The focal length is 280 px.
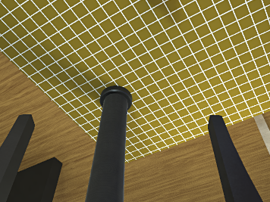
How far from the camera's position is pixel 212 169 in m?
2.118

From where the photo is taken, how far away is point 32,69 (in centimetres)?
74.1

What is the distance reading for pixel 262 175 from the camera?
2.147 m

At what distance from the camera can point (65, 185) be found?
7.542 feet

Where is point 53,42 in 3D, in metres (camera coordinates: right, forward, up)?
(-0.199, 0.687, 0.143)

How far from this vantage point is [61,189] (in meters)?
2.336

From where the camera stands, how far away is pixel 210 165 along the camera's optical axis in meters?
2.082

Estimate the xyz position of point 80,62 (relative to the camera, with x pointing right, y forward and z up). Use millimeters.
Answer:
(-141, 723, 100)

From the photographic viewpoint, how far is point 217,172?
2135mm

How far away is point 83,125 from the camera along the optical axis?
2.884 feet

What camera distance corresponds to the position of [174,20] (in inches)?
25.16
